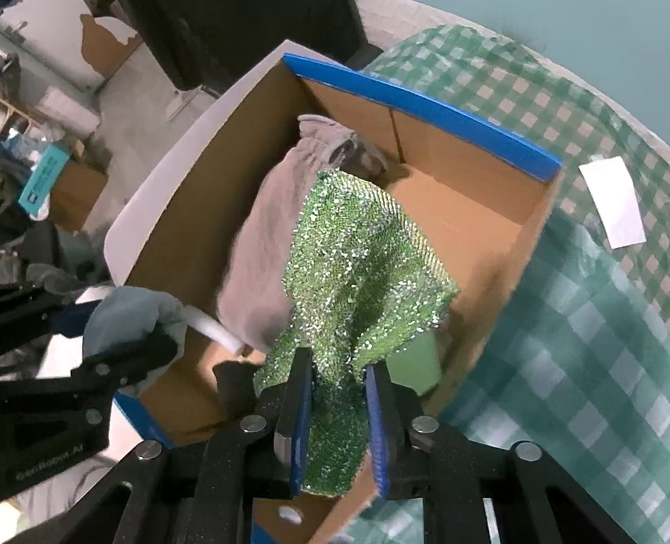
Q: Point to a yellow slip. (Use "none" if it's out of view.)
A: none
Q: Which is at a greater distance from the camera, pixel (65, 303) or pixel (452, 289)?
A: pixel (65, 303)
